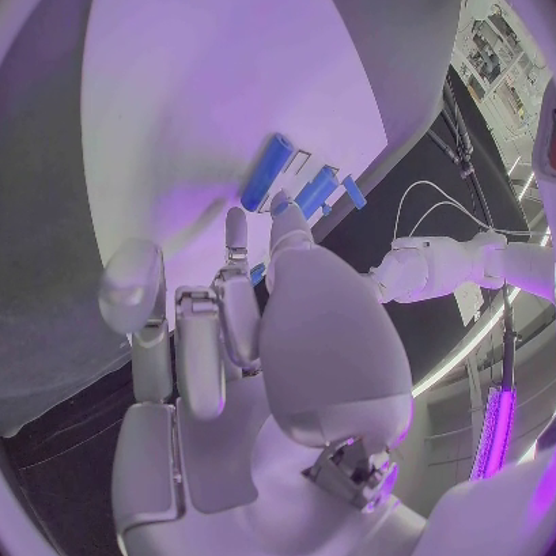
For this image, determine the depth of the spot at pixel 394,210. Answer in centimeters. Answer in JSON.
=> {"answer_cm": 57.3}
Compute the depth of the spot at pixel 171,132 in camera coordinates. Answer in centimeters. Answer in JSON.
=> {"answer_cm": 6.1}
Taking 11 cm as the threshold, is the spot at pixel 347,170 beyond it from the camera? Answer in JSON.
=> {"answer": true}
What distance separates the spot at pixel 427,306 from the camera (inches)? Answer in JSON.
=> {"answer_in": 32.6}
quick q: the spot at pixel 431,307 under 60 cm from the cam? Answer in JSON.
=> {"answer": false}
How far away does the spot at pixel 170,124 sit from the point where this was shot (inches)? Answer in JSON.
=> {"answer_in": 2.3}
